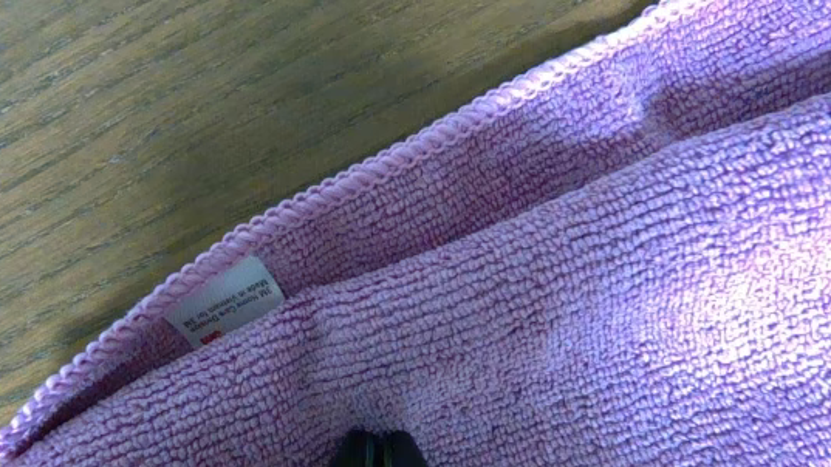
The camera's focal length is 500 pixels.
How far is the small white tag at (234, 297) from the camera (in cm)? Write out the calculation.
Actual span ≈ 1.9 cm
Edges: (181, 332), (271, 275)
Span in the image = √((271 − 181)² + (332 − 275)²) = 107 px
Depth = focal length × actual span ÷ span in the image = 500 × 1.9 ÷ 107 = 8.9 cm
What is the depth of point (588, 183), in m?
0.09
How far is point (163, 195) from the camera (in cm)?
9.9
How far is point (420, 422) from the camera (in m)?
0.09
